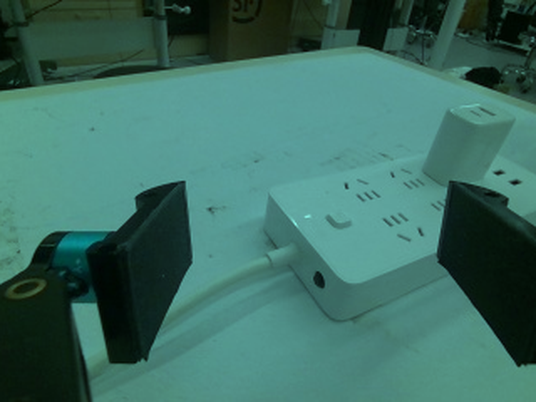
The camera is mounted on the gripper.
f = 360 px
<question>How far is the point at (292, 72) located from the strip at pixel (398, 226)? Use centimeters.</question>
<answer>36.5</answer>
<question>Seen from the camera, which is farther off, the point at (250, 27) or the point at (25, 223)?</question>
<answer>point at (250, 27)</answer>
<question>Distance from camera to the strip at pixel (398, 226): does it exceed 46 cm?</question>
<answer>No.</answer>
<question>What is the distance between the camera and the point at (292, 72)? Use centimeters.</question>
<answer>51.4</answer>
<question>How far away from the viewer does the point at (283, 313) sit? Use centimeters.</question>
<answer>19.0</answer>
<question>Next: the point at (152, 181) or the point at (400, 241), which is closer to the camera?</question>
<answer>point at (400, 241)</answer>
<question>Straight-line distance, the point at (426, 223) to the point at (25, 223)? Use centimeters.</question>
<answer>24.2</answer>
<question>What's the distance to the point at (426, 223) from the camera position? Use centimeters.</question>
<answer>21.4</answer>
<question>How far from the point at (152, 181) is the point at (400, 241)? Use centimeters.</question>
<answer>18.0</answer>
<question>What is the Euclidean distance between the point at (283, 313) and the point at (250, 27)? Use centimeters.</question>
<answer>261.6</answer>
